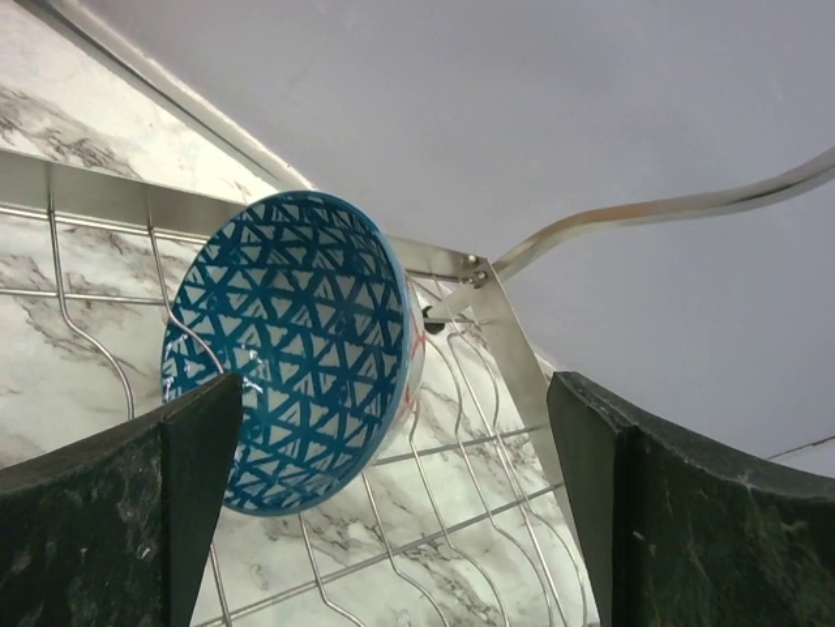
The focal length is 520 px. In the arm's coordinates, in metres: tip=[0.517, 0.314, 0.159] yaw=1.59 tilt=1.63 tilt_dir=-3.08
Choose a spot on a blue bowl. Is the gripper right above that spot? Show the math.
Blue bowl: pixel (294, 293)
Where the gripper would land: (382, 389)
Error right in the image ≈ -0.012 m
Error up in the image ≈ 0.078 m
Image right, in the arm's axes = (cos(yaw), sin(yaw)) = (cos(1.59), sin(1.59)) = (-0.019, 1.000)
Image up, in the arm's axes = (-sin(yaw), cos(yaw)) = (-1.000, -0.019)
Move = error right × image right + error up × image up = -0.012 × (-0.019, 1.000) + 0.078 × (-1.000, -0.019) = (-0.078, -0.013) m
Target = tip + move = (0.517, 0.314) + (-0.078, -0.013) = (0.439, 0.301) m
Length of the move = √((-0.078)² + (-0.013)²) = 0.079 m
Lined up (within 0.02 m)? 0.079 ≥ 0.02, so no
